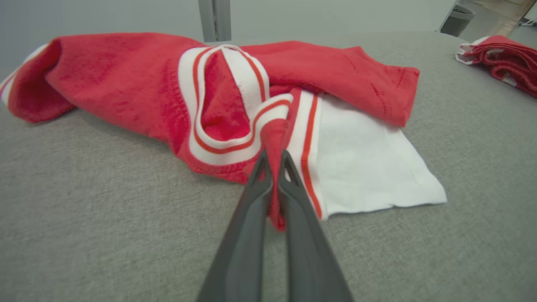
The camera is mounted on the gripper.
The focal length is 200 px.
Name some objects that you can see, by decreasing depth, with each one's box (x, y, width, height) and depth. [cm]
1. gray trash bin: [441, 4, 34, 33], 86.2 cm
2. folded red cloth: [0, 33, 419, 150], 12.9 cm

